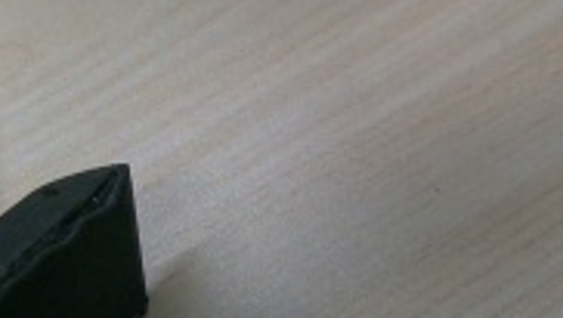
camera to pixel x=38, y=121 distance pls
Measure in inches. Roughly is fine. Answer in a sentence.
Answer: Looking through the camera, pixel x=38, y=121 is about 5 inches away.
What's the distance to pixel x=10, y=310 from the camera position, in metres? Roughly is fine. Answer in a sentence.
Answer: The camera is separated from pixel x=10, y=310 by 0.07 metres.
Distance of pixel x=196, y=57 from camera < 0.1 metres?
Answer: No
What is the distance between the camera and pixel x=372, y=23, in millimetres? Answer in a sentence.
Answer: From where the picture was taken, pixel x=372, y=23 is about 126 millimetres away.
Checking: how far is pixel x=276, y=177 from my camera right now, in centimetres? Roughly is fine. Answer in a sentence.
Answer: The range from the camera to pixel x=276, y=177 is 11 centimetres.
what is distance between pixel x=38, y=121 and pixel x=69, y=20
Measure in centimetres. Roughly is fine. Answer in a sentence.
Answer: The estimated distance from pixel x=69, y=20 to pixel x=38, y=121 is 2 centimetres.
